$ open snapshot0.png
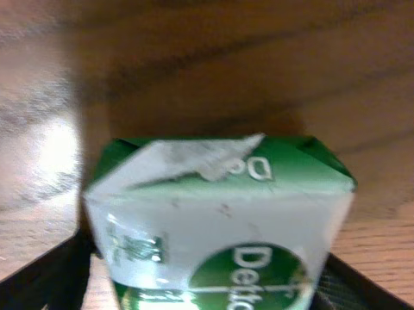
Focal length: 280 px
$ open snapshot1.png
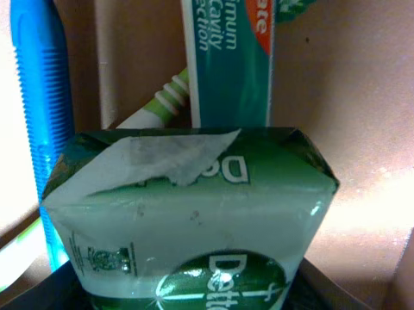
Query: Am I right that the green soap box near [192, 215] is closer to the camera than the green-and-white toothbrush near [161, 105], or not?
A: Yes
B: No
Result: A
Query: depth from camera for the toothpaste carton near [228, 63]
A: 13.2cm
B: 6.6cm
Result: B
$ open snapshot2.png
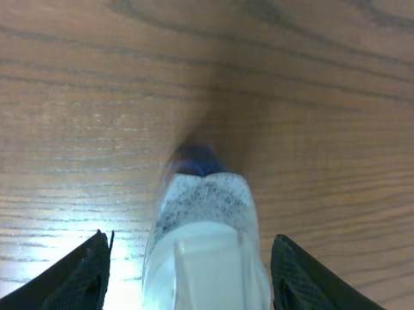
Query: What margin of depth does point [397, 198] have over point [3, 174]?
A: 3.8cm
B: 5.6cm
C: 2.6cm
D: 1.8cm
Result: A
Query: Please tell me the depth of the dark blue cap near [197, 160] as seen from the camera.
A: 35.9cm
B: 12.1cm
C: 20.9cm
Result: C
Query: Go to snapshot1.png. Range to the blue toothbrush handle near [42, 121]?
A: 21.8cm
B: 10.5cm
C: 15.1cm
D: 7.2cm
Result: D
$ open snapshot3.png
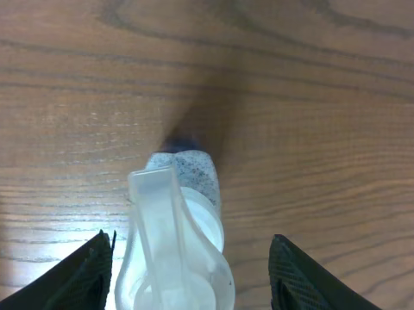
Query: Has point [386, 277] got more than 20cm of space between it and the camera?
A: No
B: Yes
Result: B
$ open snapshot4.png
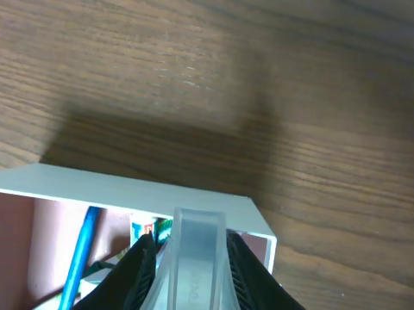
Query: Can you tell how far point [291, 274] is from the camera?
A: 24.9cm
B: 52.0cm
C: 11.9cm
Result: A
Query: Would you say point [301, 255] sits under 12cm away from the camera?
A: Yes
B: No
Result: B
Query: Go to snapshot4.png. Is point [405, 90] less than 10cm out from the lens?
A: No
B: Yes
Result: A
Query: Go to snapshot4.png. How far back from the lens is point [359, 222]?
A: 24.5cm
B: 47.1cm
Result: A
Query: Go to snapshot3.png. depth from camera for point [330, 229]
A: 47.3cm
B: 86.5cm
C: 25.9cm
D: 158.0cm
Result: C
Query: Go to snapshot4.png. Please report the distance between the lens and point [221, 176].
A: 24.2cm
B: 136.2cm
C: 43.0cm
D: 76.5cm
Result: A
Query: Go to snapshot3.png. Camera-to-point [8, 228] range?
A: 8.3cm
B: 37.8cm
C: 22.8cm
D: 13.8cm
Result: C
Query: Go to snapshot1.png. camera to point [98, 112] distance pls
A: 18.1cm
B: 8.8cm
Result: B
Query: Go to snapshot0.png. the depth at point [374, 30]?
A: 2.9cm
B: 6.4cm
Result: B
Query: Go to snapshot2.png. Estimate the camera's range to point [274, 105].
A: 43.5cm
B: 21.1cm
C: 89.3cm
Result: B
